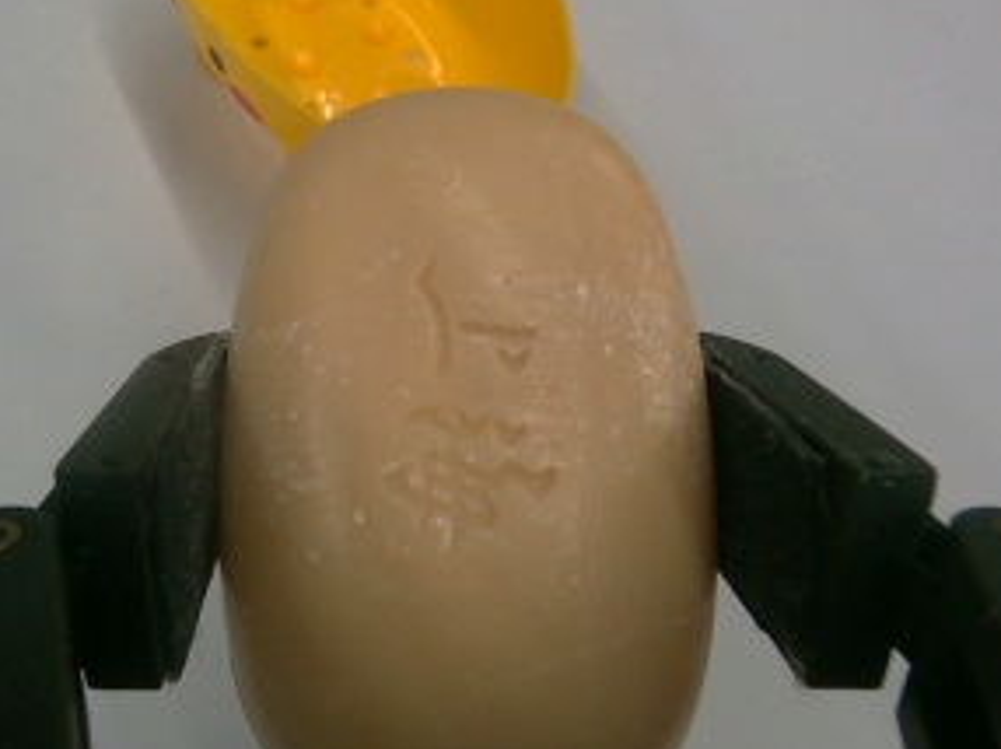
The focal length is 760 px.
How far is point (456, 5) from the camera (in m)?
0.184
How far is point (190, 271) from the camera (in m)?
0.188
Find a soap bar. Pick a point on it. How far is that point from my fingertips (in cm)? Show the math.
Where the fingertips would meet: at (454, 393), depth ≈ 11.2 cm
Soap bar: at (470, 488), depth ≈ 7.3 cm
Forward = object depth - fingertip depth = 7.3 - 11.2 = -3.9 cm
Right of the fingertips ≈ -0.1 cm
Down from the fingertips ≈ 0.7 cm
Total distance = √(forward² + right² + down²) = √((-3.9)² + (-0.1)² + 0.7²) = 4.0 cm
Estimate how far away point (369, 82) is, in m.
0.177
